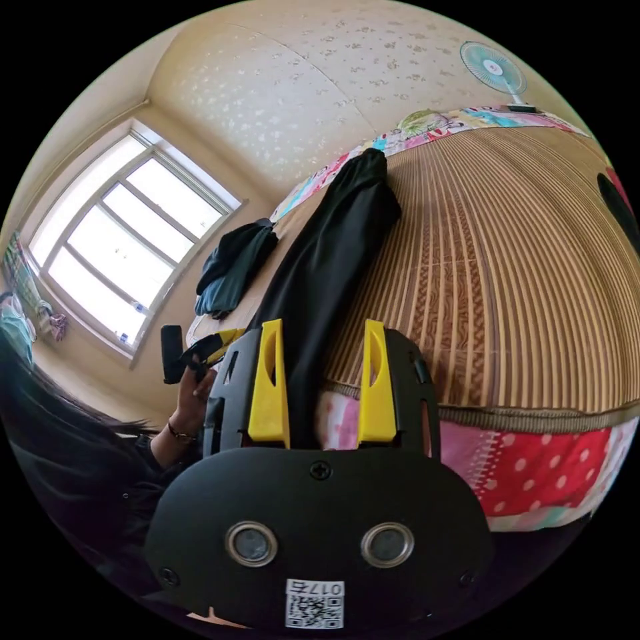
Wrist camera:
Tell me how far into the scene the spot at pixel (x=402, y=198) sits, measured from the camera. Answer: roughly 0.27 metres
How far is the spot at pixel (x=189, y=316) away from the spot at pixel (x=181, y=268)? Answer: roughly 0.48 metres
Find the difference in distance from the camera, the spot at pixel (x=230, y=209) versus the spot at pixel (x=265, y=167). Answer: roughly 0.26 metres
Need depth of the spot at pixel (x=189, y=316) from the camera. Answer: roughly 1.36 metres
